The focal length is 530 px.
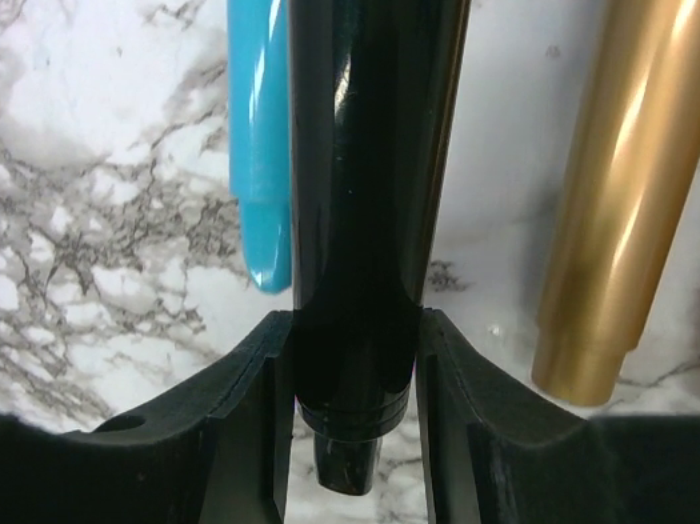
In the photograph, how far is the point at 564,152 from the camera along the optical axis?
6.36 inches

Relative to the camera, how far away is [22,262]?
0.286 metres

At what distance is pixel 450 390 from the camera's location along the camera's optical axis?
0.285 ft

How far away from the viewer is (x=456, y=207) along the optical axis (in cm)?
18.1

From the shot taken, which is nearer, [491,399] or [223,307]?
[491,399]

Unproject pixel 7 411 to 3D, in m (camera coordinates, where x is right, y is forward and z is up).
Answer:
(-0.204, 0.324, -0.089)

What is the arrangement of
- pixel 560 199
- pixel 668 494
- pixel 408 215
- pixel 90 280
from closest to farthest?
pixel 668 494 → pixel 408 215 → pixel 560 199 → pixel 90 280

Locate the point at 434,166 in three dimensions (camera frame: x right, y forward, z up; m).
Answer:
(0.016, 0.100, 0.018)

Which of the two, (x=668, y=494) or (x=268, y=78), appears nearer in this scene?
(x=668, y=494)

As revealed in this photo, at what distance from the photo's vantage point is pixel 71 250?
0.877ft

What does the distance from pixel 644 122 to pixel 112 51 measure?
21.1cm

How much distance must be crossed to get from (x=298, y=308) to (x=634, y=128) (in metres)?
0.095

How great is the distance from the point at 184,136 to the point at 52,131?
79mm

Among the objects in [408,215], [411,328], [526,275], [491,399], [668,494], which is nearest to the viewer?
[668,494]

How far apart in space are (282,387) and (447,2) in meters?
0.082

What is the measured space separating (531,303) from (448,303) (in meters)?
0.029

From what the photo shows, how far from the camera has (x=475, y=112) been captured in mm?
171

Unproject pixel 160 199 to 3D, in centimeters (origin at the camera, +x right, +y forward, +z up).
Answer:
(-8.3, 23.6, 2.8)

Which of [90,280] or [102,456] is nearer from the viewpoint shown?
[102,456]

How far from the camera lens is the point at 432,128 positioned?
9.5cm

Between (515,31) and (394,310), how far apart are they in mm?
103

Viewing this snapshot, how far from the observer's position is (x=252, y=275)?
19.6cm

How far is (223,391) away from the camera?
0.090 meters
